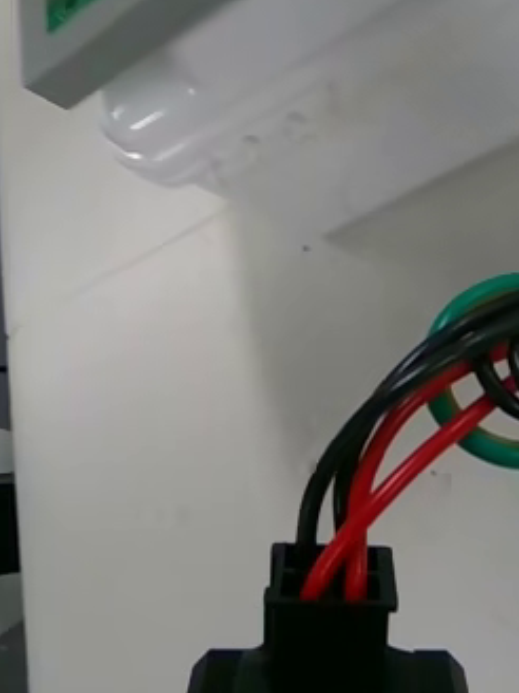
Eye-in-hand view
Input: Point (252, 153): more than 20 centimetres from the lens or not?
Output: Yes
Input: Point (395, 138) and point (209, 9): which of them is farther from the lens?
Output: Point (395, 138)
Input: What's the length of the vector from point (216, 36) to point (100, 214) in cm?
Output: 22.6 centimetres
